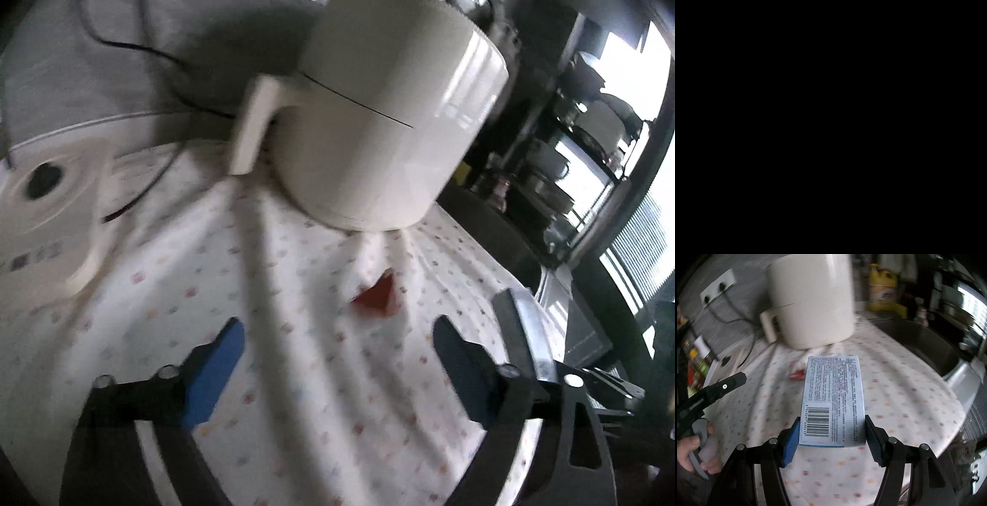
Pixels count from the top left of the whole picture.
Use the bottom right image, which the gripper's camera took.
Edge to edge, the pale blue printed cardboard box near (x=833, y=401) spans 0.061 m.
